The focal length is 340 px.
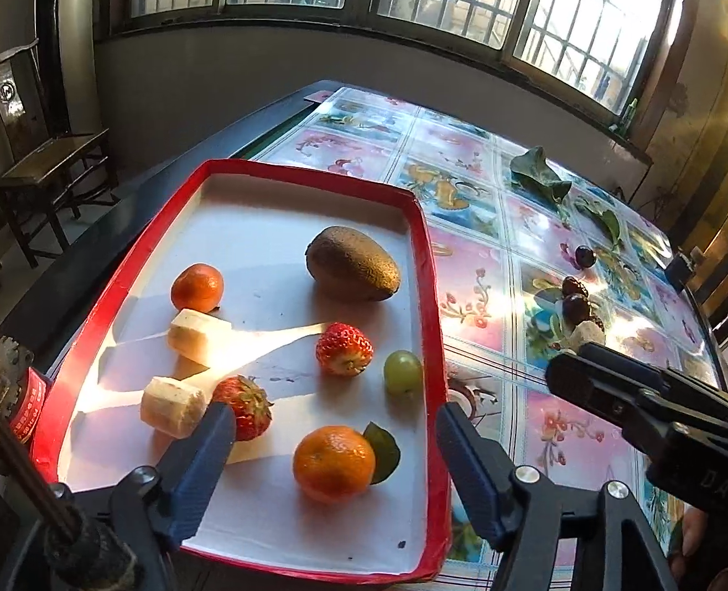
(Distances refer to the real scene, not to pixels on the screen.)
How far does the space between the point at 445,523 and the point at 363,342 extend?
0.10 m

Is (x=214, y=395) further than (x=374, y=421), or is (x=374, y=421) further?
(x=374, y=421)

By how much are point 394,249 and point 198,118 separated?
147.8 cm

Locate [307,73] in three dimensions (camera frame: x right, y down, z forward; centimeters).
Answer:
(-20.0, -87.0, 111.4)

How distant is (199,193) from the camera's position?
0.27 m

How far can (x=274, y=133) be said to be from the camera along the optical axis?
398 millimetres

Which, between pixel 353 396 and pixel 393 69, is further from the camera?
pixel 393 69

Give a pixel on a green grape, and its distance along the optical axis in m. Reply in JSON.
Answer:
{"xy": [401, 372], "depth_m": 0.180}

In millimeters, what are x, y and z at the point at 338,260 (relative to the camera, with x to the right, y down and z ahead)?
(-15, -21, 203)

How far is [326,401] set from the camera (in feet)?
0.58

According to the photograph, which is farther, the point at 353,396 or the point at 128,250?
the point at 128,250

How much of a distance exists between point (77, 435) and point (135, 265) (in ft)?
0.38

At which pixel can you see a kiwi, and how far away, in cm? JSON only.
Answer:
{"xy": [352, 263], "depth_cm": 20.3}

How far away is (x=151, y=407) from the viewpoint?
12.7 centimetres

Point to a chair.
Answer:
(45, 146)

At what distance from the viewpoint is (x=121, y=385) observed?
15.1 cm

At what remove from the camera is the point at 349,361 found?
0.571 feet

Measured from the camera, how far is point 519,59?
3.295ft

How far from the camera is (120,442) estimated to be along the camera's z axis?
0.13m

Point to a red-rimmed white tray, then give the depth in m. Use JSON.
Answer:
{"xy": [279, 171], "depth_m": 0.284}

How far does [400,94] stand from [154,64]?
113.5cm
